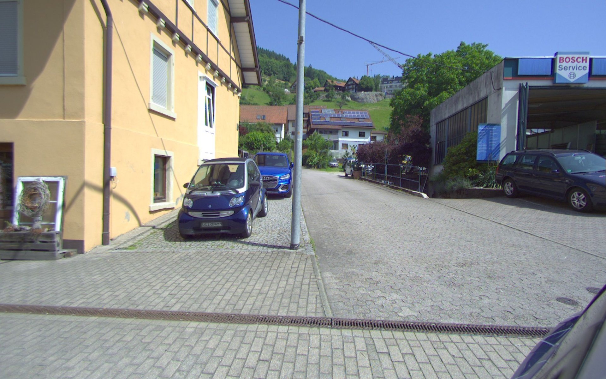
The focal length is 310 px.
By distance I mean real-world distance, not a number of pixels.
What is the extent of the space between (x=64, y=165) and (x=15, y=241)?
1462 mm

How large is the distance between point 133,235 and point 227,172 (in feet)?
8.34

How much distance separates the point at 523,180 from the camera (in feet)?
32.2

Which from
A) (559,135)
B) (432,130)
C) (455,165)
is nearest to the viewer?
(455,165)

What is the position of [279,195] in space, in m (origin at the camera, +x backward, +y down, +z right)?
(-11.41, 0.36, -0.70)

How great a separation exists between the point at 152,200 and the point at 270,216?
2.96 metres

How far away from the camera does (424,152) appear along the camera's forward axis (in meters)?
21.6

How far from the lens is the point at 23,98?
19.1 ft

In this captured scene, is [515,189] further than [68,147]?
Yes

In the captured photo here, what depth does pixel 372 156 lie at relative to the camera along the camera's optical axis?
2277cm

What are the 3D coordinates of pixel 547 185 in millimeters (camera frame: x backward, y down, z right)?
(-8851, -22, 7021)

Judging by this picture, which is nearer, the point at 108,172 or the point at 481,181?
the point at 108,172

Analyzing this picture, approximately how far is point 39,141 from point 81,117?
916 millimetres

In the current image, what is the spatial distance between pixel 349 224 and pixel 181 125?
225 inches

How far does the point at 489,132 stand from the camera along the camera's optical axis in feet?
43.0

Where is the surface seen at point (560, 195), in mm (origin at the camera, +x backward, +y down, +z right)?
(-8518, 251, 7097)

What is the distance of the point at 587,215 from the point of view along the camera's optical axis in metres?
7.30

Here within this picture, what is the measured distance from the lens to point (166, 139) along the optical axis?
843cm

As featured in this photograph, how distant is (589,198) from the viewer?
769 cm

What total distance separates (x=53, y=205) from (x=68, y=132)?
1.32m

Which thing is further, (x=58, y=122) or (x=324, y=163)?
(x=324, y=163)

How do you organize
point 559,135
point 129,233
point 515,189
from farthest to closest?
point 559,135 > point 515,189 > point 129,233

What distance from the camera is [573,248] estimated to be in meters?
5.24
